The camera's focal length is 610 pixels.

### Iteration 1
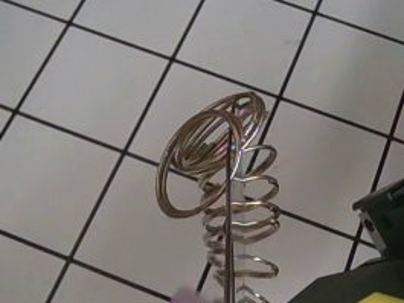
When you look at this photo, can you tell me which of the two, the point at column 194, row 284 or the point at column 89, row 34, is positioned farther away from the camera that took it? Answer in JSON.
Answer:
{"answer": "point at column 89, row 34"}
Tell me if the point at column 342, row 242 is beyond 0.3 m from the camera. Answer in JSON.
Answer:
{"answer": true}

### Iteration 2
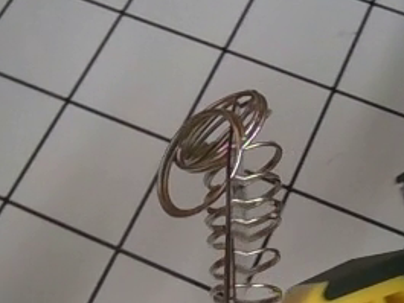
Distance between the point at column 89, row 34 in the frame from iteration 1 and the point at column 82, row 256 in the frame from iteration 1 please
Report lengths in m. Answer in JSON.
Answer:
{"answer_m": 0.209}

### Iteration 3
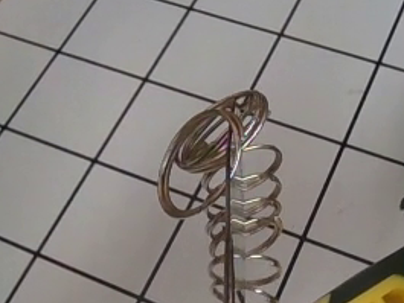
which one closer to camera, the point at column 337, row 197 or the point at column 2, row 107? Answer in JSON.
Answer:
{"answer": "point at column 337, row 197"}
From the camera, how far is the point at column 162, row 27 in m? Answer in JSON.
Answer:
{"answer_m": 0.637}
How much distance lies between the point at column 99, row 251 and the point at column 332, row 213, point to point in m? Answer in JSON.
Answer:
{"answer_m": 0.198}
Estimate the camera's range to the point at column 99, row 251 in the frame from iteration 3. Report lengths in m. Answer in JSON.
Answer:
{"answer_m": 0.503}
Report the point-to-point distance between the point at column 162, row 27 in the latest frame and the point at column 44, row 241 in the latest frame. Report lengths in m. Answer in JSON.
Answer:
{"answer_m": 0.254}
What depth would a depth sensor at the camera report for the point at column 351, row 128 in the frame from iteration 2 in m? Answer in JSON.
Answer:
{"answer_m": 0.500}
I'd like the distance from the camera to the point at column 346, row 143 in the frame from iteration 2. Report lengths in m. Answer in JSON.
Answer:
{"answer_m": 0.493}
